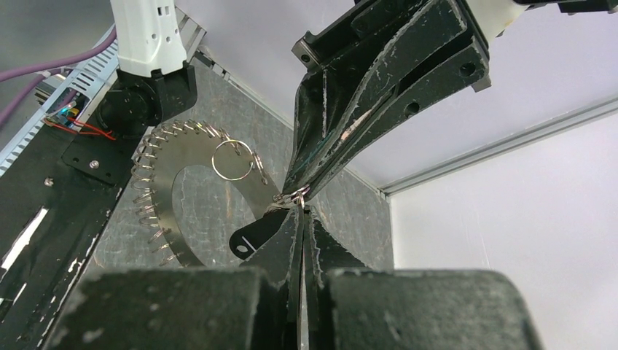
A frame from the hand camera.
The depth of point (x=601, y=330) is 56.6 centimeters.
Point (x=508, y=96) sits 72.7 centimeters from the camera.
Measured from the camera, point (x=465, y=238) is 81.1 centimeters away.
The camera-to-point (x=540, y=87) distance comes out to 69.8 centimeters.
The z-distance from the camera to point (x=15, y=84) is 38.5 centimeters.
